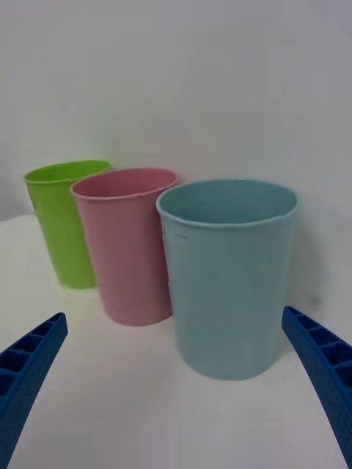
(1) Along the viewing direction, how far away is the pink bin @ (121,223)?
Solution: Somewhere near 38.5 centimetres.
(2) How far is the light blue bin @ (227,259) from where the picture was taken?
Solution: That's 28.5 centimetres.
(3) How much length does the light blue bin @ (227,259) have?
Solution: It measures roughly 26.4 centimetres.
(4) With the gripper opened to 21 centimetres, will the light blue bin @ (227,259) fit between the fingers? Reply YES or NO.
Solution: YES
